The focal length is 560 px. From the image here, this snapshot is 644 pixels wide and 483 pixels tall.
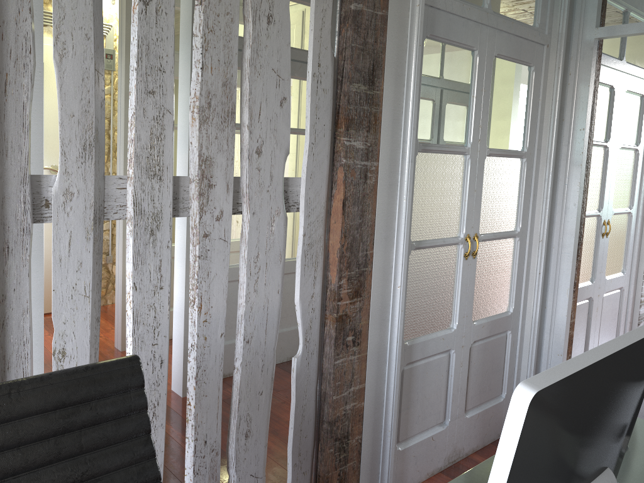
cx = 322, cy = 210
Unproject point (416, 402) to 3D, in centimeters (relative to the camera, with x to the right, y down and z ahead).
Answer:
(42, 86, 248)

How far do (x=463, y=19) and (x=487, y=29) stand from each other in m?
0.19

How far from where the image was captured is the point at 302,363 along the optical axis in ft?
6.49

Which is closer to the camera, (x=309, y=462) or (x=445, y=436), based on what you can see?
(x=309, y=462)

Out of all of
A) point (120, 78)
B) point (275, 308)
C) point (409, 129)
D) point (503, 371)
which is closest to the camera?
point (275, 308)

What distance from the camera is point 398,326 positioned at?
2.21 m

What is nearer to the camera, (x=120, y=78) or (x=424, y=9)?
(x=424, y=9)

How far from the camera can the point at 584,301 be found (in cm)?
357

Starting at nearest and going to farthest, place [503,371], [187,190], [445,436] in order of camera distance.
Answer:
1. [187,190]
2. [445,436]
3. [503,371]

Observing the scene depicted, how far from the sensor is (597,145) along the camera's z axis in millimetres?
3428

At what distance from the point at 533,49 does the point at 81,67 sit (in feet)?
7.28

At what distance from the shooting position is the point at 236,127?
3449mm

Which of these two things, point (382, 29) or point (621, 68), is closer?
point (382, 29)

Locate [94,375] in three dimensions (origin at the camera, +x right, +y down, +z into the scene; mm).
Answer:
(-467, 339, 1143)

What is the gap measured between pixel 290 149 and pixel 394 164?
118 inches

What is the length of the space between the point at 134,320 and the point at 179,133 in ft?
6.11

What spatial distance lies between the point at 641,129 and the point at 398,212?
263cm

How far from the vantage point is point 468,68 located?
2465mm

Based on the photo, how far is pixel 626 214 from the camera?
3890 millimetres

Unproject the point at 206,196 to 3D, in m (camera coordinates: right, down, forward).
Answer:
(-0.34, -0.04, 1.64)

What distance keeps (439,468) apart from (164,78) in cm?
218

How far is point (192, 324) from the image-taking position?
1.67 metres

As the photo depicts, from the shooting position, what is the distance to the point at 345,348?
2.05 meters
